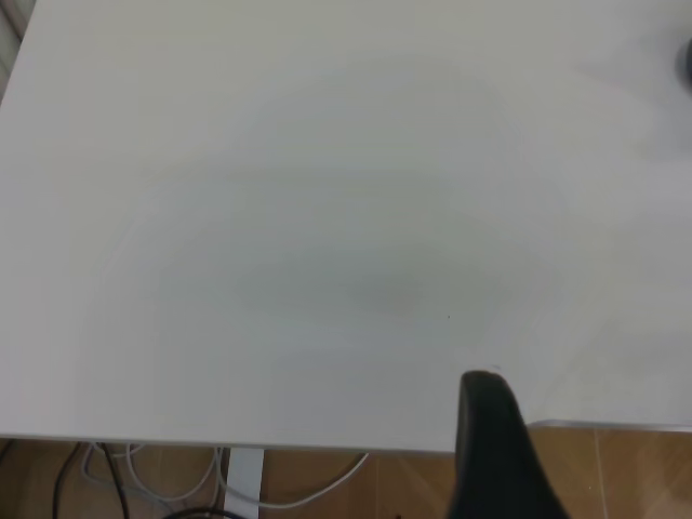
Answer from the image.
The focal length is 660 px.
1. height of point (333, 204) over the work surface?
It's 0 in up.
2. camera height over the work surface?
It's 18 in up.
